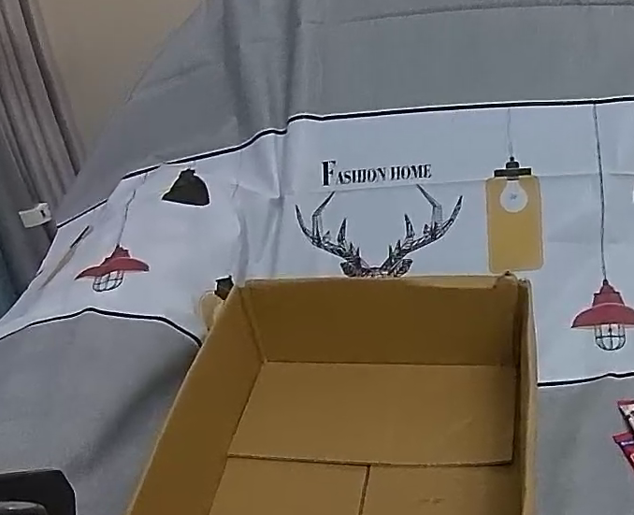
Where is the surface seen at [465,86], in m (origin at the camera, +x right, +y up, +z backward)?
(0.161, 0.200, -0.776)

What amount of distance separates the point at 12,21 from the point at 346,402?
892 millimetres

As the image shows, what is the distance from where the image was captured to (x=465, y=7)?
30.71 inches

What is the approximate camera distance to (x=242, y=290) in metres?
0.68

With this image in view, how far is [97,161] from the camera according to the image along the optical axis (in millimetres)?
921

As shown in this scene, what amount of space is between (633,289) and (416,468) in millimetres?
311

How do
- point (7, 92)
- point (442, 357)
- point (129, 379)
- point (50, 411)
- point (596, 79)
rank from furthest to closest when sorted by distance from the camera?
1. point (7, 92)
2. point (596, 79)
3. point (442, 357)
4. point (129, 379)
5. point (50, 411)

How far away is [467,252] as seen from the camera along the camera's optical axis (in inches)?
29.39

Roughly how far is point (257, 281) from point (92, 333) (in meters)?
0.17

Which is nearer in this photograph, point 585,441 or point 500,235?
point 585,441

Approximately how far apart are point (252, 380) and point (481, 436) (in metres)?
0.24

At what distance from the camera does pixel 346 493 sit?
1.868 feet

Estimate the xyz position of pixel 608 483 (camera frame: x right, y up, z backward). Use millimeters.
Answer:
(249, -192, -541)

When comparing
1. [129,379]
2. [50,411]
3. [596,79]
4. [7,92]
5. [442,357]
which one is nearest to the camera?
[50,411]

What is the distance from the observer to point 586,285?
2.292 ft

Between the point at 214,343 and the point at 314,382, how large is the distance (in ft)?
0.39

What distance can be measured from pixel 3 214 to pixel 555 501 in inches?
35.33

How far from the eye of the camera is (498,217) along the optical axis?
0.74 meters

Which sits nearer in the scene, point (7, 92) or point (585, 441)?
point (585, 441)

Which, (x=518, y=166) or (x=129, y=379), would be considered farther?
(x=518, y=166)

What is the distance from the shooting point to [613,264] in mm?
698

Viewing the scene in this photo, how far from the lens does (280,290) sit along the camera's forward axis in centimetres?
68.3

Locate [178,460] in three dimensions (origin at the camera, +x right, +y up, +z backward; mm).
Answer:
(-116, -158, -544)
